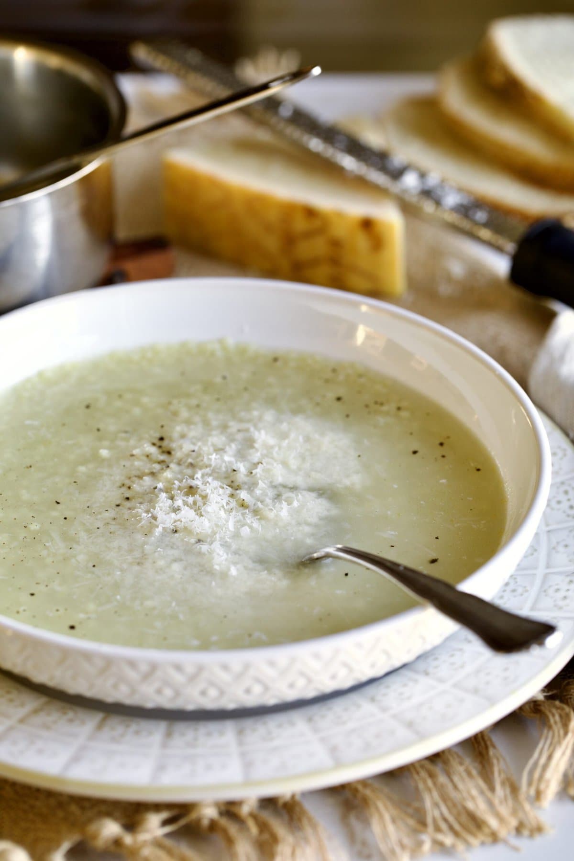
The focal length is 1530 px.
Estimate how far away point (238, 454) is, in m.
0.613
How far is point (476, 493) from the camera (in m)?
0.597
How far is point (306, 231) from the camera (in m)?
0.846
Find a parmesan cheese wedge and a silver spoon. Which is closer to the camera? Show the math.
Parmesan cheese wedge: pixel (282, 215), depth ~ 84.8 cm
Silver spoon: pixel (454, 603), depth ~ 50.7 cm
Compare the depths: 50.7 < 84.8
Closer: silver spoon
